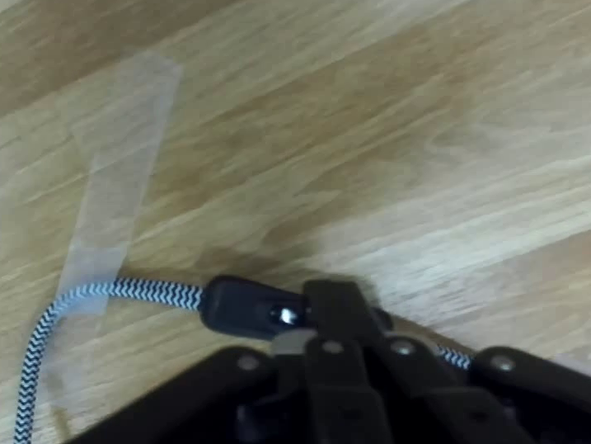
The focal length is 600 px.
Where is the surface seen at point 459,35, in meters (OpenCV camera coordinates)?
(0.044, -0.051, 0.174)

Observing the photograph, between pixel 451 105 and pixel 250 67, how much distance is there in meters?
0.06

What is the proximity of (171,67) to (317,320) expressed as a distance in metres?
0.08

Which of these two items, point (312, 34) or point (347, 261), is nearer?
point (312, 34)

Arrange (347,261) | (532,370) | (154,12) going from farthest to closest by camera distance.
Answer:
(347,261) > (154,12) > (532,370)

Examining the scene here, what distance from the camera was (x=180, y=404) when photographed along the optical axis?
0.339ft

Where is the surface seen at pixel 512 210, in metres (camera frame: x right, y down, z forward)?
(0.064, -0.003, 0.191)

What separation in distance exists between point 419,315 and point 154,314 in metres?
0.09

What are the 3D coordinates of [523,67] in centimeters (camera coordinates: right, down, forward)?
(6.2, -4.2, 17.8)

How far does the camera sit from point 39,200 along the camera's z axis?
7.23 inches

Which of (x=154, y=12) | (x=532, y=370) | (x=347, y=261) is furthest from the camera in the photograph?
(x=347, y=261)

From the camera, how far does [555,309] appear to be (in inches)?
7.94

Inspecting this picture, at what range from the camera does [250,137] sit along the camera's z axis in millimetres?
180

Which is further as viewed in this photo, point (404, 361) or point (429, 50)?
point (429, 50)

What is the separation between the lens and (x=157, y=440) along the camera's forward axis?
9.4 centimetres

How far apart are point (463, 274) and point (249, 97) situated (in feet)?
0.28

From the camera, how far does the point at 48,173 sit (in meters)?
0.18

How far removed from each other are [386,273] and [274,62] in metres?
0.07

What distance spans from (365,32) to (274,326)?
0.289ft

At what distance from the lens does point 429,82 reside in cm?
17.8

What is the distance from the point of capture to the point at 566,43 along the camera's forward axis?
17.7cm

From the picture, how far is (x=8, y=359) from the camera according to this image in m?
0.20

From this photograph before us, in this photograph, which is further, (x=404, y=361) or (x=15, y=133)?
(x=15, y=133)
